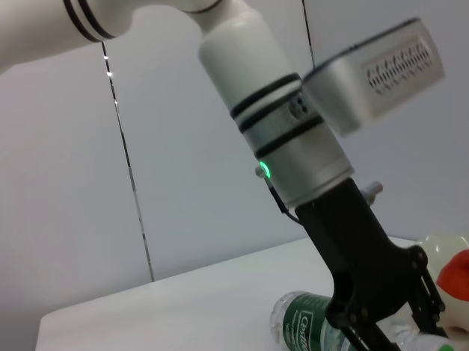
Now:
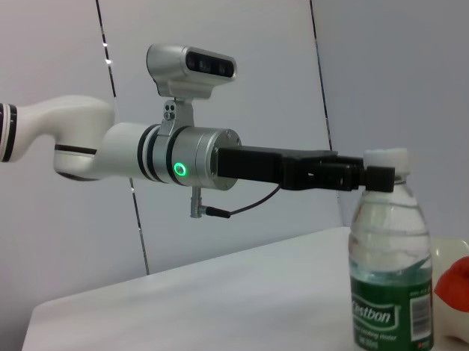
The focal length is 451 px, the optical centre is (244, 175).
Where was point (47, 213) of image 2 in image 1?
[52, 224]
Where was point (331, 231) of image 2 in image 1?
hidden
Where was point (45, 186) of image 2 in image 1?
[49, 197]
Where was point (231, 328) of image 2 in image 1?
[240, 328]
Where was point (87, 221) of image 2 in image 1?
[92, 230]
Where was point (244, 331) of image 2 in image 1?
[252, 330]
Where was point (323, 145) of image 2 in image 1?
hidden
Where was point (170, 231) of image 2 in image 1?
[174, 237]
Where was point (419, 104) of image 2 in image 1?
[413, 105]
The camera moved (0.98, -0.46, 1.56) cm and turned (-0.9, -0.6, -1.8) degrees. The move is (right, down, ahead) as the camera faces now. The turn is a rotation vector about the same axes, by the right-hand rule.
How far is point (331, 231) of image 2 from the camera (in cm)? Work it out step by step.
In image 1: hidden, so can't triangulate
Estimated depth: about 91.4 cm
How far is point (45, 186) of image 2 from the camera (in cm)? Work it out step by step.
In image 1: (49, 197)
Lens distortion: small
Without the rotation = (49, 197) rotated by (0.9, 0.6, 1.8) degrees = (54, 184)
Disparity in x = 54 - 45 = 9 px, too small to triangulate
Estimated depth: about 77.8 cm
